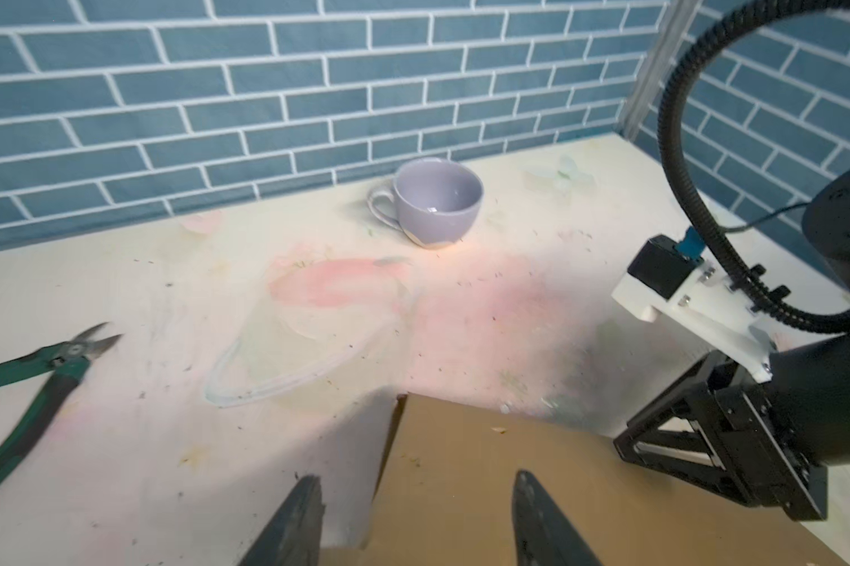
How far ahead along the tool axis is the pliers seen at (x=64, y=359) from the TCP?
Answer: 23.0 centimeters.
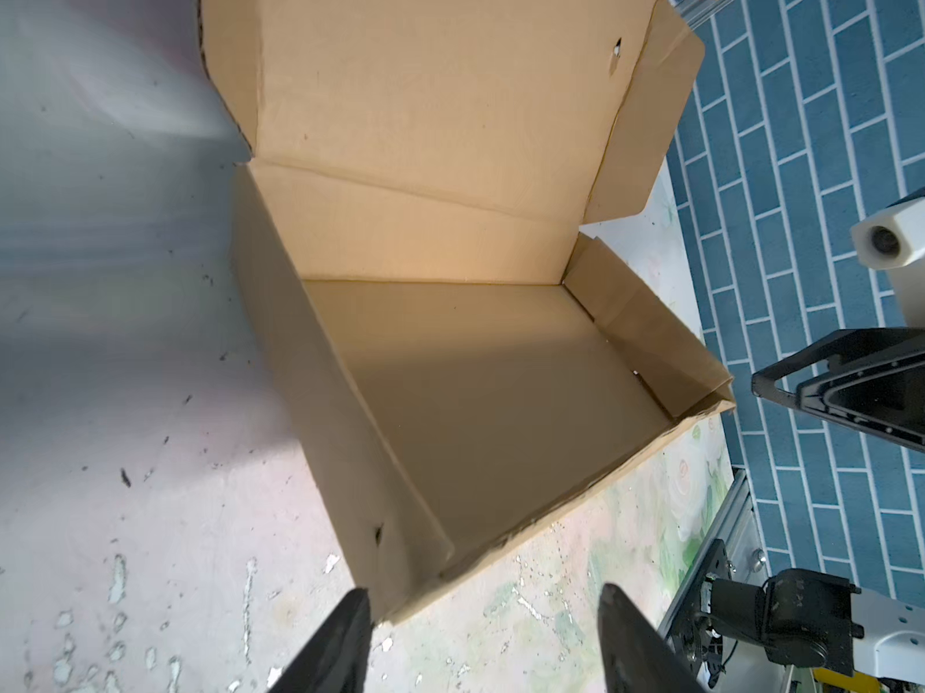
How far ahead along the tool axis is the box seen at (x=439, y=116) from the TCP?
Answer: 15.7 centimeters.
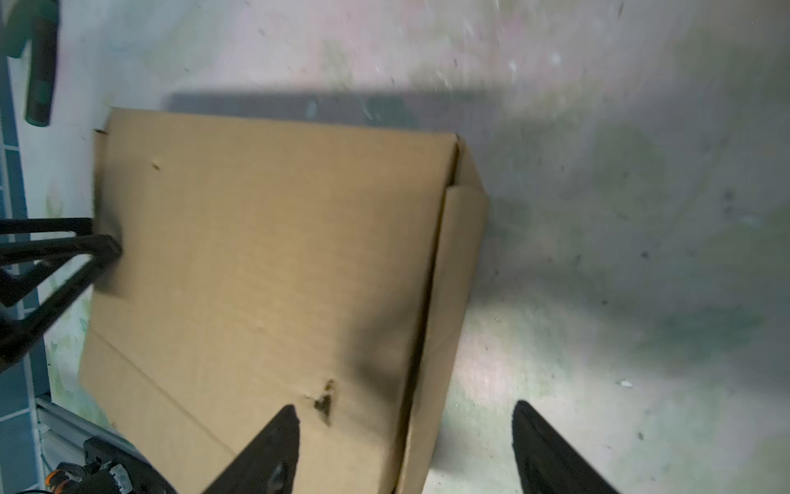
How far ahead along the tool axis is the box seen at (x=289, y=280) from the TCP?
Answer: 4.3 centimeters.
